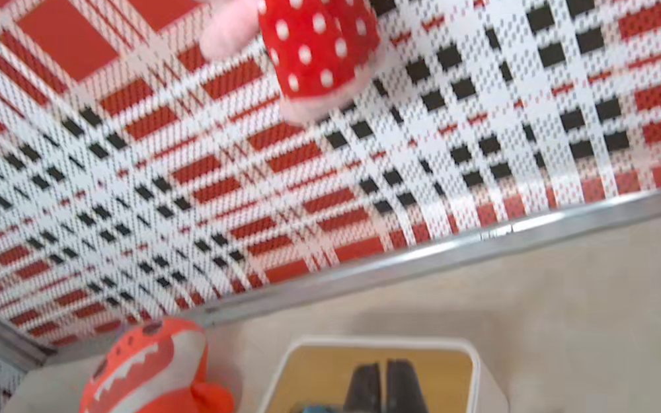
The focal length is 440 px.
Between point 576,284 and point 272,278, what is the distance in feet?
1.34

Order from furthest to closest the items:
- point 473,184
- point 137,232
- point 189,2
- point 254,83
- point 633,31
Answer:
point 137,232 > point 473,184 > point 254,83 > point 189,2 > point 633,31

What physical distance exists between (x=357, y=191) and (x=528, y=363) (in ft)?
0.80

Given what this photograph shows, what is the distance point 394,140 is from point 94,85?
1.021 ft

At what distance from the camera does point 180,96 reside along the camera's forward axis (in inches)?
18.16

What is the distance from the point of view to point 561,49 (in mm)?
343

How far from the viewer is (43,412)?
2.312 feet

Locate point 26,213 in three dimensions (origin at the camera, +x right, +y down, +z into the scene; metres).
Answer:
(-0.396, 0.002, 0.639)

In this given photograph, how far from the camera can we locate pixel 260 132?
1.562ft

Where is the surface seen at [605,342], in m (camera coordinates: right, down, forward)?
(0.201, 0.091, 0.316)

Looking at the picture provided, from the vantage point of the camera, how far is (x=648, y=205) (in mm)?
370

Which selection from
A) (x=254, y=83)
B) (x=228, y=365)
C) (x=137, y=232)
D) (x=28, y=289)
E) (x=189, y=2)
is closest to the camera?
(x=189, y=2)

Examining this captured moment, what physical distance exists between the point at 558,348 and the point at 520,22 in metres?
0.24

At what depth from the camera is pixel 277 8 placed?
0.873ft

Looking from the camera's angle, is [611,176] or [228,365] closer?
[611,176]

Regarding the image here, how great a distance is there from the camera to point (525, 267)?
1.294ft

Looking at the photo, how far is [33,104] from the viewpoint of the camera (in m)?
0.50

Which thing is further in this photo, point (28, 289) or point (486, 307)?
point (28, 289)

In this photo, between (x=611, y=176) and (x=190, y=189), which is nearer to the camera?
(x=611, y=176)

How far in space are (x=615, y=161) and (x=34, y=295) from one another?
84.0 cm

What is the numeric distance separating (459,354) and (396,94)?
0.22 metres

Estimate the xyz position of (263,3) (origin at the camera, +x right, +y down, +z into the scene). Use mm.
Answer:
(-40, -118, 268)

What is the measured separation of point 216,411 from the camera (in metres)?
0.48
